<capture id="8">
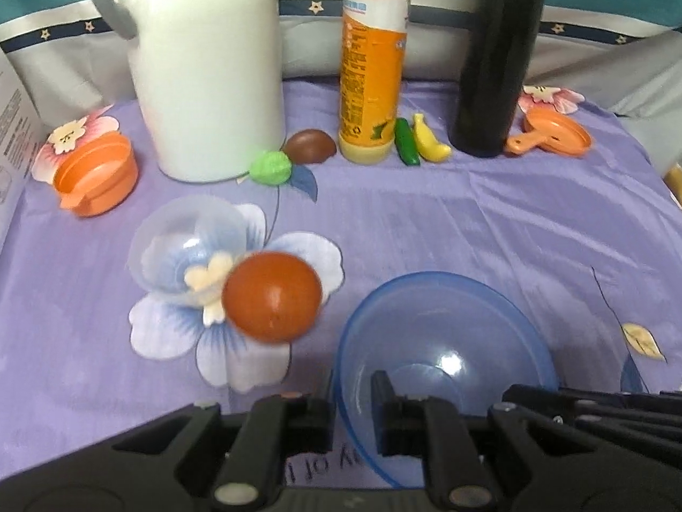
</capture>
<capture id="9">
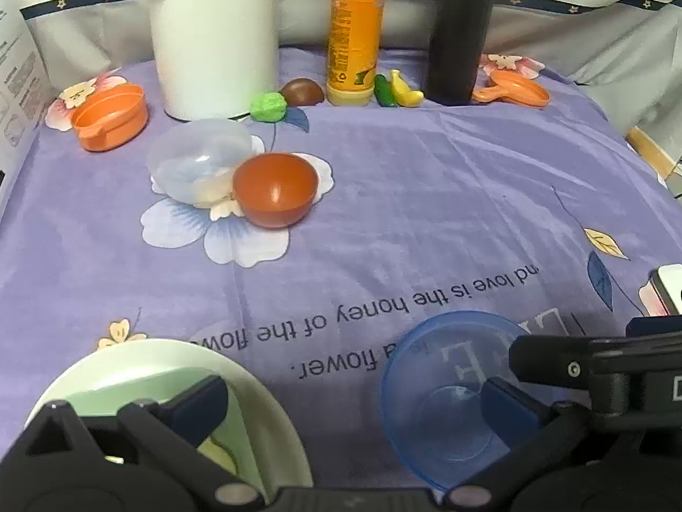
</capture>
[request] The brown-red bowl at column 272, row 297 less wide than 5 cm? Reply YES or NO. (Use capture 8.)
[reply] NO.
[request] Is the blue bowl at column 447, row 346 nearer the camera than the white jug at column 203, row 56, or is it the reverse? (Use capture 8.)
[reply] The blue bowl.
